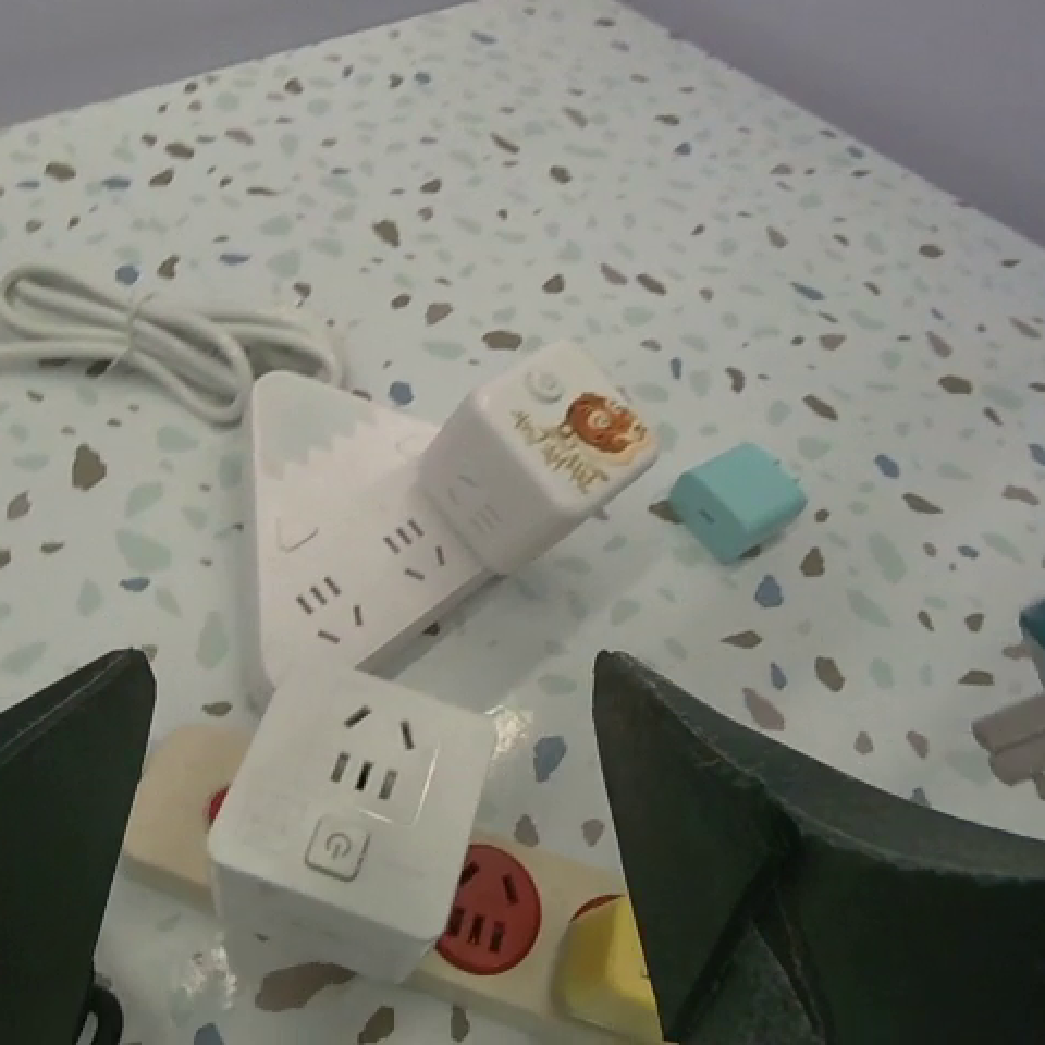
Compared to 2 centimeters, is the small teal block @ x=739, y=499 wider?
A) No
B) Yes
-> B
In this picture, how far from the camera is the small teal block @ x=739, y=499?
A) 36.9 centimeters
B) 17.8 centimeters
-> A
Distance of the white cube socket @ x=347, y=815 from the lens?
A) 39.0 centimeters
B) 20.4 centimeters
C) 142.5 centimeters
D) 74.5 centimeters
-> B
